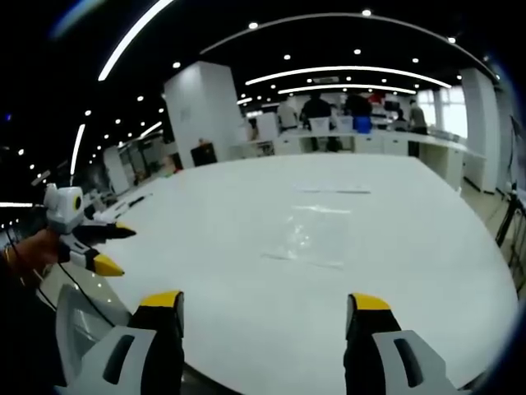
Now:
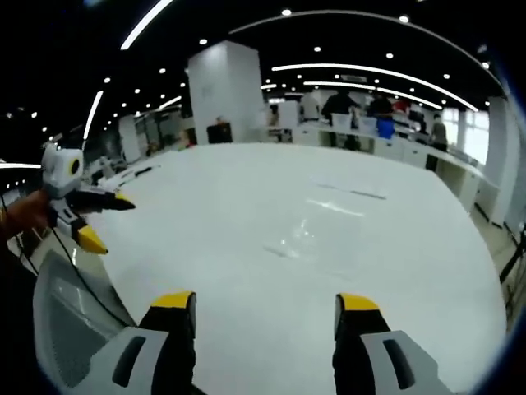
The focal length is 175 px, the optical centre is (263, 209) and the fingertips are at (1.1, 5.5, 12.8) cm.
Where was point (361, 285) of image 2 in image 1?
[359, 275]
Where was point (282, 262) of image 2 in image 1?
[279, 265]
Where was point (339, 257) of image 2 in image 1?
[333, 253]
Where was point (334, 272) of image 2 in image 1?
[331, 266]
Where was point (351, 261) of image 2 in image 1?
[345, 254]
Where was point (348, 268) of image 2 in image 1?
[343, 261]
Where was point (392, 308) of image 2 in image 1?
[393, 293]
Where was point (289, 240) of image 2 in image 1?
[283, 245]
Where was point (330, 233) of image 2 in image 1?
[322, 232]
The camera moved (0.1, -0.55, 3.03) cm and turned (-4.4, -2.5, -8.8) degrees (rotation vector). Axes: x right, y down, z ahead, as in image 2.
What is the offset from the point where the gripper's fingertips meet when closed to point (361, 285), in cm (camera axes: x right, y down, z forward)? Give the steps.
Match in image 1: (359, 275)
Lens distortion: too large to triangulate
Depth by eye: about 22.6 cm
Right of the camera: about 15.4 cm
Down from the camera: about 11.9 cm
Offset = (right, down, depth) - fingertips = (15.4, 11.9, 22.6) - (1.1, 5.5, 12.8) = (14.3, 6.4, 9.8) cm
Would the fingertips close on that exact spot? no
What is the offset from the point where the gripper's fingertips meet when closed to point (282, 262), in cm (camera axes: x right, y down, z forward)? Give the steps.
Match in image 1: (279, 265)
Lens distortion: small
Corrected for the turn = (279, 265) rotated by (4.4, 2.5, 8.8) degrees = (279, 253)
Shift in y = 253 - 262 = -9 px, too small to triangulate
Depth by eye: about 29.0 cm
Right of the camera: about 3.2 cm
Down from the camera: about 9.0 cm
Offset = (right, down, depth) - fingertips = (3.2, 9.0, 29.0) - (1.1, 5.5, 12.8) = (2.1, 3.5, 16.2) cm
Would the fingertips close on that exact spot? no
